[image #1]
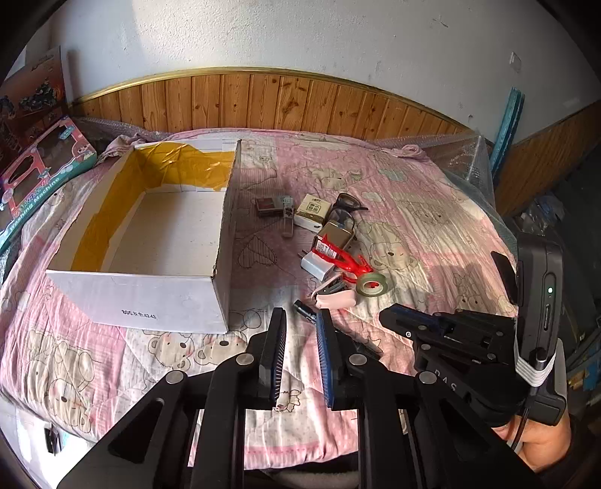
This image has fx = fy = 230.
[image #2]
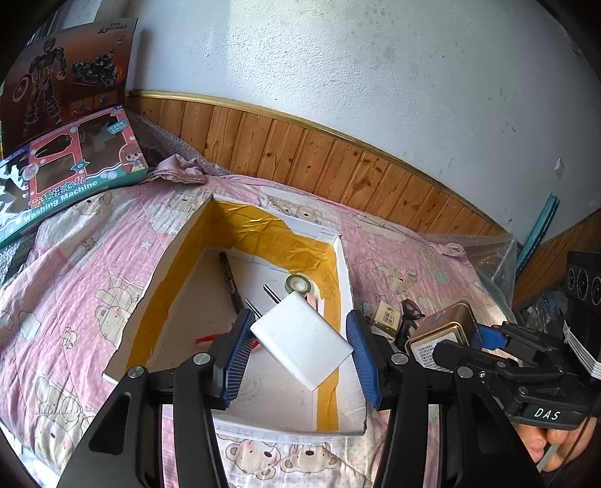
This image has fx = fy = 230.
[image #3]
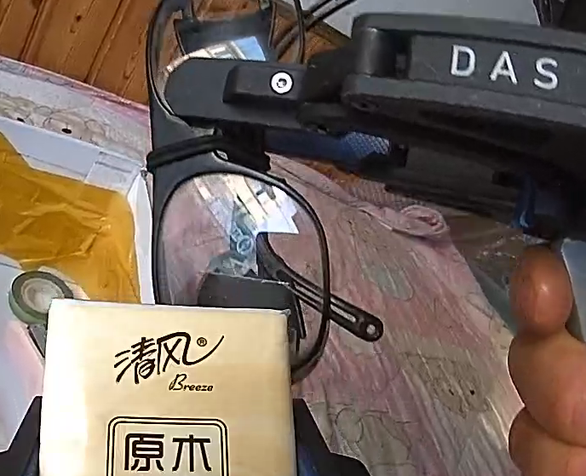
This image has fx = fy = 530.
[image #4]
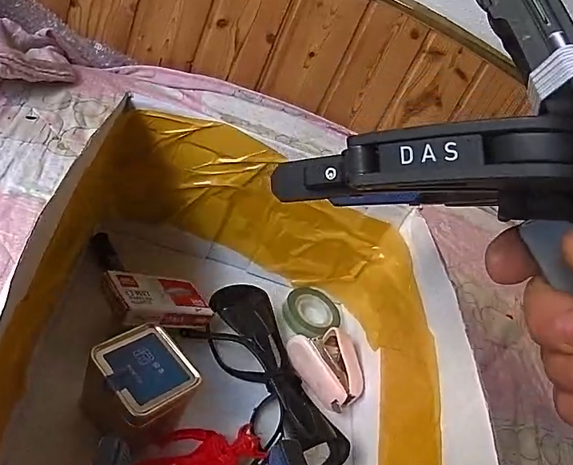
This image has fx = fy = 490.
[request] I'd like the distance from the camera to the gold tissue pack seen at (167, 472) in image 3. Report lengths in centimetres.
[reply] Close to 8.7cm.
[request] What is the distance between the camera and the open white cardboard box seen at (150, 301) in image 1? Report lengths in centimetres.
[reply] That's 19.7cm.
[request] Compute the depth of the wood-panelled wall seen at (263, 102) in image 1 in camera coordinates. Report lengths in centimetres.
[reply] Approximately 60.7cm.
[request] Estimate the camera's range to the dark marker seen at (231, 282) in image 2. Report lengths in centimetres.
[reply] 36.7cm, roughly.
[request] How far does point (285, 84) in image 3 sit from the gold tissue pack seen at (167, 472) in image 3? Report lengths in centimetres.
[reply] Around 9.3cm.
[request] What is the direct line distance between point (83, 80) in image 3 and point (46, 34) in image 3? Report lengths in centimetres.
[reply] Straight line: 8.1cm.
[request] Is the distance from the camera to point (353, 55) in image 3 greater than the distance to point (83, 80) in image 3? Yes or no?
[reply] No
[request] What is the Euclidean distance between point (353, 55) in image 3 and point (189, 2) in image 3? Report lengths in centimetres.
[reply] It's about 9.2cm.
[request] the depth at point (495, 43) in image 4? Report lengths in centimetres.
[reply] Its depth is about 63.6cm.
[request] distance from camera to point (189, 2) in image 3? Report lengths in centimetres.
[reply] About 16.5cm from the camera.
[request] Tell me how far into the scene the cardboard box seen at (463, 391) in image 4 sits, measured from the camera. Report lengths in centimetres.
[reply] About 24.1cm from the camera.
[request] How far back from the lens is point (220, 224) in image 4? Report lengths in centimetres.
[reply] I'd say 37.7cm.
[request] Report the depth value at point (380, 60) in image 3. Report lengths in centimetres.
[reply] I'd say 9.6cm.
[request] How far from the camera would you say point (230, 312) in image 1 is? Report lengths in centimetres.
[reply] It's roughly 29.0cm from the lens.
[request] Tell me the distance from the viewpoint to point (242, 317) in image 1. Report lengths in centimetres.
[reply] Its depth is about 28.8cm.
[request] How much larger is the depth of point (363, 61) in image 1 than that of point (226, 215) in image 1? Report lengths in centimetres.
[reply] Depth difference is 27.4cm.
